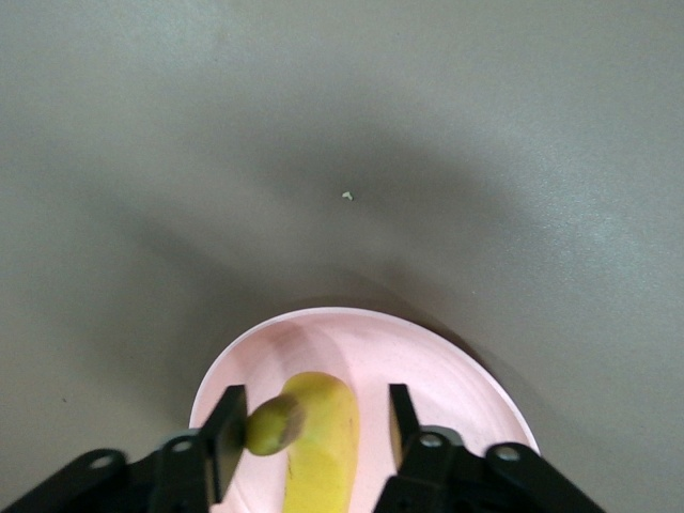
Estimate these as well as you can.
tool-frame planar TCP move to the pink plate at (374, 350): Right 3cm / up 1cm
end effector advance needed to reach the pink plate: 5cm
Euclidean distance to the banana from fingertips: 2cm
